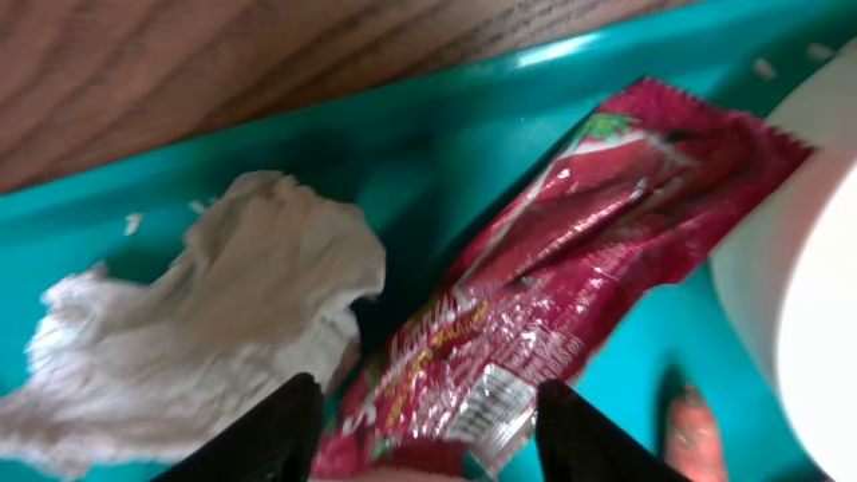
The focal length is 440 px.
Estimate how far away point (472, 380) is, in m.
0.113
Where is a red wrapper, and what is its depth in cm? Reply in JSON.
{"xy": [671, 162], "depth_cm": 9.3}
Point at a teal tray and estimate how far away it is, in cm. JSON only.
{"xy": [421, 149], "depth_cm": 11.7}
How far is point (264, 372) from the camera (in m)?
0.104
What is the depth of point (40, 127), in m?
0.120
